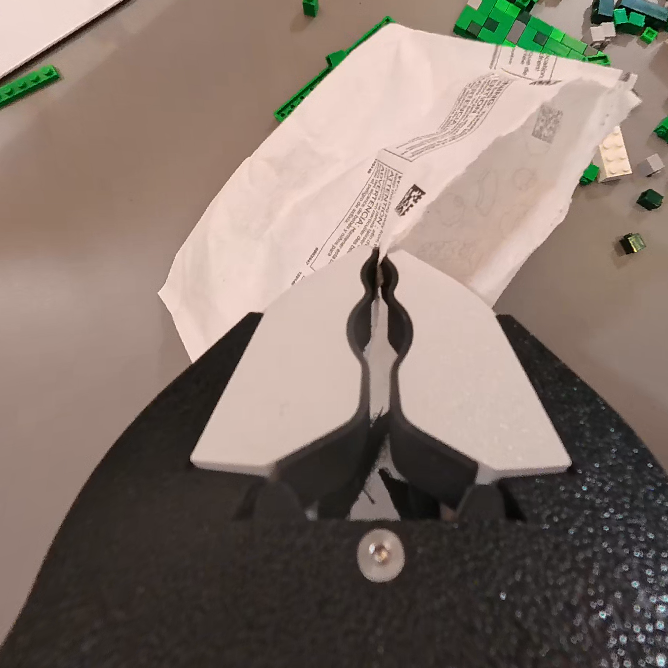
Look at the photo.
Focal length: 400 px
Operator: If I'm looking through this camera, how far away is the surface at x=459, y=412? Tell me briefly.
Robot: Around 2.9 inches.
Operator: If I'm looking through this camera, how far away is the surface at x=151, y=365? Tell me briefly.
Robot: Around 9.5 inches.
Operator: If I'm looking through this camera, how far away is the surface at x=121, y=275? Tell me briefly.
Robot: Around 9.4 inches.
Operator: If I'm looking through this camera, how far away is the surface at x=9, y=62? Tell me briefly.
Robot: Around 9.3 inches.
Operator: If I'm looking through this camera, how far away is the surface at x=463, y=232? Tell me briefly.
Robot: Around 5.0 inches.
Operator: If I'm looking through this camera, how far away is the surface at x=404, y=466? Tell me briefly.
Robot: Around 3.1 inches.
